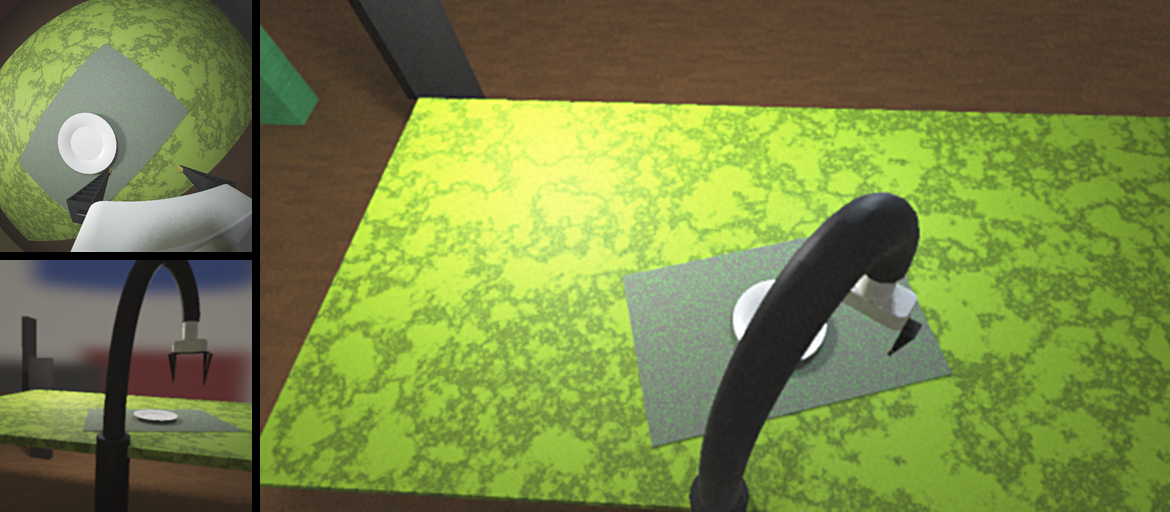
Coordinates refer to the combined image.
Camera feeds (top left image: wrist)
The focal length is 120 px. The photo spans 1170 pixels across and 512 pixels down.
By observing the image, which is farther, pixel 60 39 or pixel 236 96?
pixel 236 96

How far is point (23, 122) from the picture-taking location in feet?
0.980

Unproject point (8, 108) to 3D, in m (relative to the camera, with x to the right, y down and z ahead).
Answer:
(-0.462, -0.070, 0.294)

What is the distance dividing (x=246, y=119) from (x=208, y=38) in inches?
15.30

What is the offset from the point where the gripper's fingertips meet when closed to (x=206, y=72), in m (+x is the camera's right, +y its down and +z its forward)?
(0.251, -0.249, 0.150)

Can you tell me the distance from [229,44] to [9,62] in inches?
41.26

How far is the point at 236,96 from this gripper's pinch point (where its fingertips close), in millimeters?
482

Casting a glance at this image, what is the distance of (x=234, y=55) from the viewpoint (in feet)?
1.041

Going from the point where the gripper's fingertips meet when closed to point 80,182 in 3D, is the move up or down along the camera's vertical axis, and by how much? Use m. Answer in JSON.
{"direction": "down", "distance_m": 0.107}

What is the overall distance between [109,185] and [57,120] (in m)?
0.240

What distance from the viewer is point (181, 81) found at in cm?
31.1

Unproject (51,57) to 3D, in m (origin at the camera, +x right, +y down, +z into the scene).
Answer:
(-0.253, -0.234, 0.297)

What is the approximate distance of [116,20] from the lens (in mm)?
300

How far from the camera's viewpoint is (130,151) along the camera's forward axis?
0.308m

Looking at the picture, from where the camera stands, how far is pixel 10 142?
0.298 meters

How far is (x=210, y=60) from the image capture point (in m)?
0.313

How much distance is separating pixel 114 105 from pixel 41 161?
29.6 centimetres

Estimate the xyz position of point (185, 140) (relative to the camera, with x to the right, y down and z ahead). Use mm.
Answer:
(174, 42, 315)

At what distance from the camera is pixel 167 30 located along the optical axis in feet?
1.005

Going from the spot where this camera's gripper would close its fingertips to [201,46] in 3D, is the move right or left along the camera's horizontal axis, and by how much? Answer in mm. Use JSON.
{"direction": "right", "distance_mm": 261}

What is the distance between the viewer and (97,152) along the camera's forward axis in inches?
11.88

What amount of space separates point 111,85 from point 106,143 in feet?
0.506

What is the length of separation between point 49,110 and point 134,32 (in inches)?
14.49
